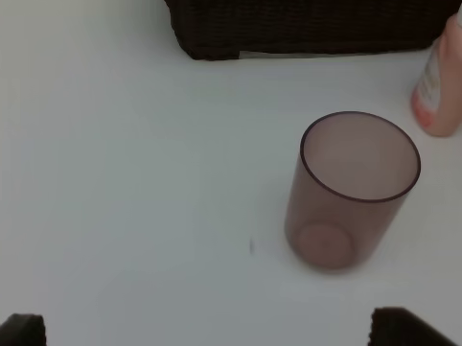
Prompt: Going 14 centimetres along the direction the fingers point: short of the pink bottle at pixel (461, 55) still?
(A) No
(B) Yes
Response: (B) Yes

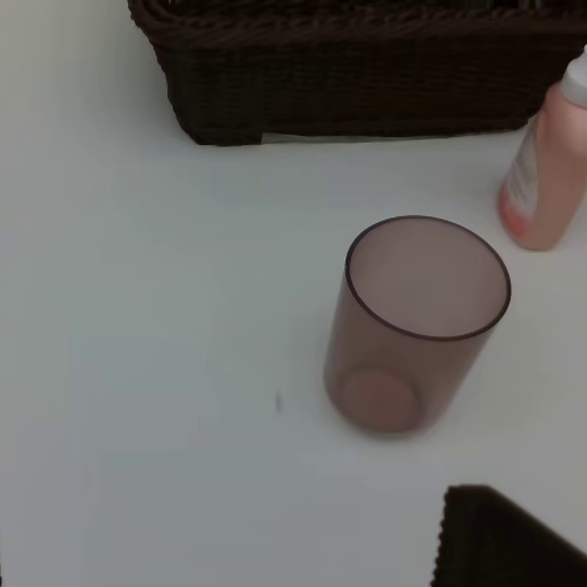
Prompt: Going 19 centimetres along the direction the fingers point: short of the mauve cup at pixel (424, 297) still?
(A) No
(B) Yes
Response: (B) Yes

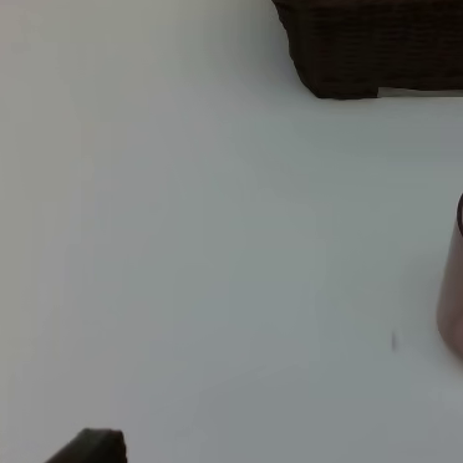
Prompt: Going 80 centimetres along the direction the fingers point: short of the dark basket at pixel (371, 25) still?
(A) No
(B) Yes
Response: (A) No

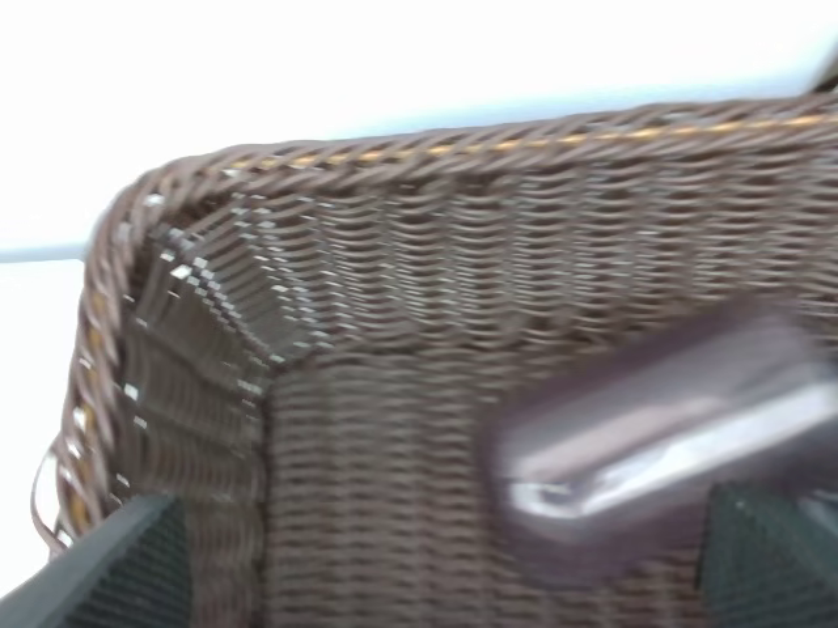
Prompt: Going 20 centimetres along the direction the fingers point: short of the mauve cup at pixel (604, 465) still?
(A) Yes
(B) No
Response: (B) No

